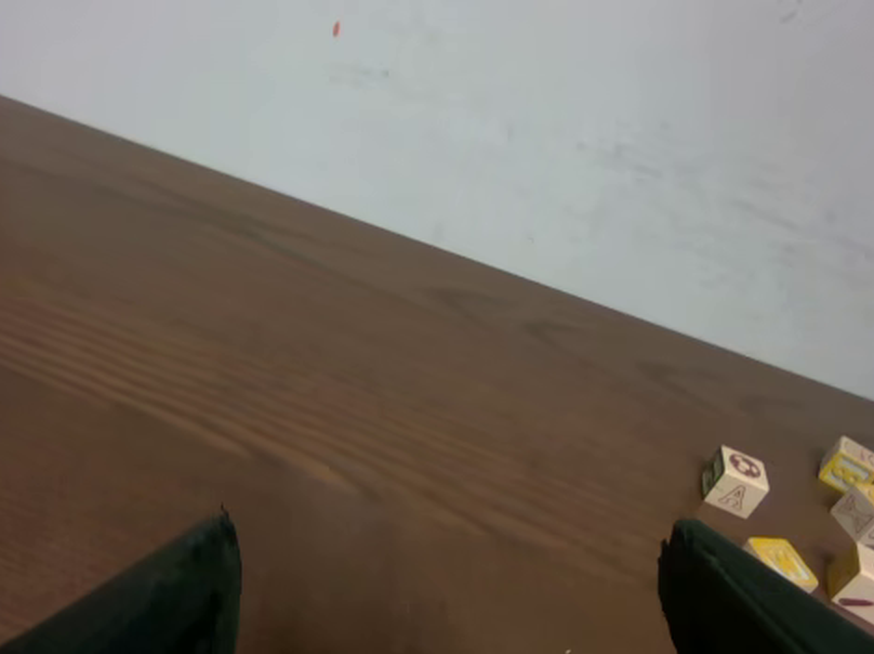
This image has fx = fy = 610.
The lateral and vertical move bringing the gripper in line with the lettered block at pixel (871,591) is 24.0 cm right and 21.0 cm down.
